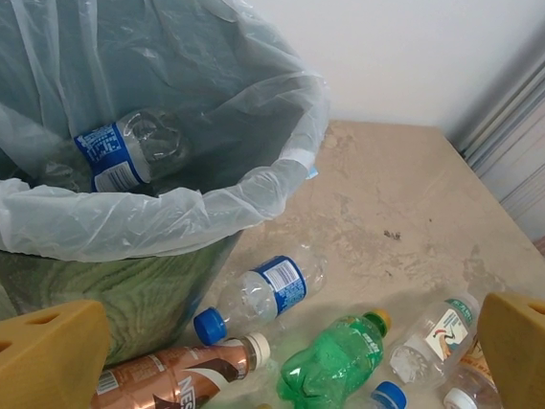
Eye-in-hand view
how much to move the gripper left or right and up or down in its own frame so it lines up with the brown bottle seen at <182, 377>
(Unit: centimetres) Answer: left 8.3, then down 19.8
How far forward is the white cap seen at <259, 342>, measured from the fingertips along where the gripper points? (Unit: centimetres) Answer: 18.1
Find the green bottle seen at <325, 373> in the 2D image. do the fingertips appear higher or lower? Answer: Higher
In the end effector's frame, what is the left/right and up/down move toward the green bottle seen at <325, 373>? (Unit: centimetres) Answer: right 3.3, then down 23.2
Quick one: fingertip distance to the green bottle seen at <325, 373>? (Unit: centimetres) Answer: 28.0
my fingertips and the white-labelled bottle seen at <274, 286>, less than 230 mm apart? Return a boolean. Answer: False
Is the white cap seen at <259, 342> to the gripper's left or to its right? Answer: left
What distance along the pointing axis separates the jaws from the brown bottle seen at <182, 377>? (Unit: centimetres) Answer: 12.2
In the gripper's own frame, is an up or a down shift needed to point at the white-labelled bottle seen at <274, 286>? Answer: down
